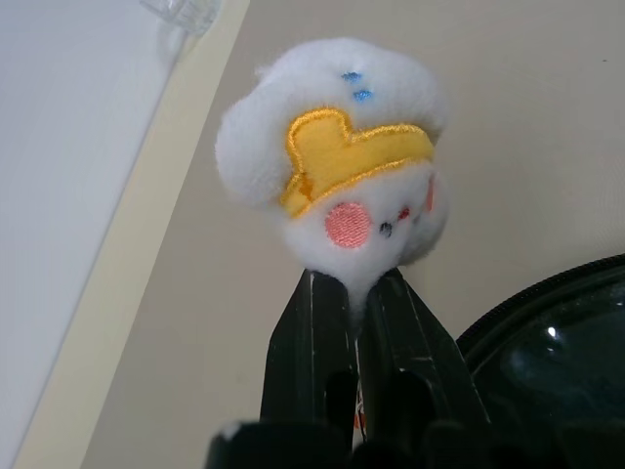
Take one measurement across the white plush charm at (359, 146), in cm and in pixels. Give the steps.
Physical size ~ 4.9 cm
Edges: (281, 224), (431, 75)
Size in the image = sqrt((431 - 281)**2 + (224 - 75)**2) = 211 px
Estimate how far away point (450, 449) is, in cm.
5.3
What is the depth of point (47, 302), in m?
0.468
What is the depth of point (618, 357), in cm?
10.4
